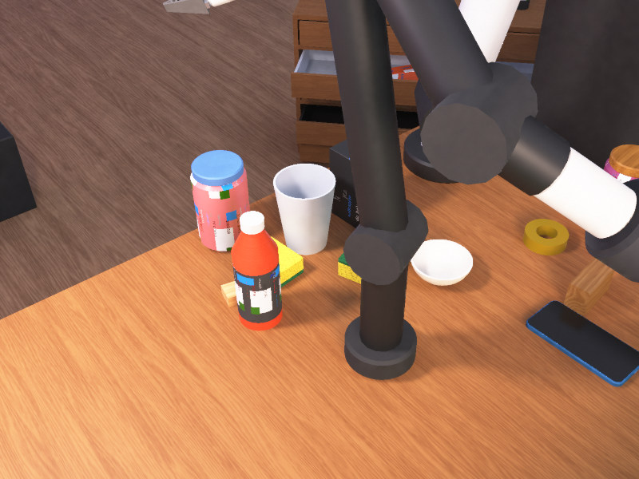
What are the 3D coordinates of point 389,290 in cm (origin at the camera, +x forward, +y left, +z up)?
(84.4, -8.1, -5.9)

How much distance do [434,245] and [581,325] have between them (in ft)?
0.770

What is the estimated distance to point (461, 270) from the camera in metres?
1.063

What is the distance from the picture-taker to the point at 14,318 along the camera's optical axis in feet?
3.327

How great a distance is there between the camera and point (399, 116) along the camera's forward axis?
2.440m

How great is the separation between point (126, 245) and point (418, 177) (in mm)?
1139

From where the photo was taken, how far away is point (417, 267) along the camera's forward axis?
41.91 inches

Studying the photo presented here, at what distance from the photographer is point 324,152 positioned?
2383mm

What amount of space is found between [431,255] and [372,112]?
16.52 inches

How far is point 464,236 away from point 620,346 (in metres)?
0.288

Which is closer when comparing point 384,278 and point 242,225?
point 384,278

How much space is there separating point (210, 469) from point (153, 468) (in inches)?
2.54

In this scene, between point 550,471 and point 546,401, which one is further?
point 546,401

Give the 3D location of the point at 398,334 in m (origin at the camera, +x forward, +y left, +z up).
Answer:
(0.906, -0.098, -0.117)

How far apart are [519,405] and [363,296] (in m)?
0.234

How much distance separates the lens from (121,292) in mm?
1050

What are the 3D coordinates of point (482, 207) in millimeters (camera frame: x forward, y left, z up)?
(1192, -265, 53)

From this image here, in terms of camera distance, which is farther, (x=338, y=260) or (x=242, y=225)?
(x=338, y=260)

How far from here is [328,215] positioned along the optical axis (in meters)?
1.076

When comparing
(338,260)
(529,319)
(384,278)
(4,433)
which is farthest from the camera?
(338,260)

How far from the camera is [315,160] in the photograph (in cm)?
240.9

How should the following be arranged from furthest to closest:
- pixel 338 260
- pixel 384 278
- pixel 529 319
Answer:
pixel 338 260 → pixel 529 319 → pixel 384 278

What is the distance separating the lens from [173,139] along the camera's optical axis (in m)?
2.561
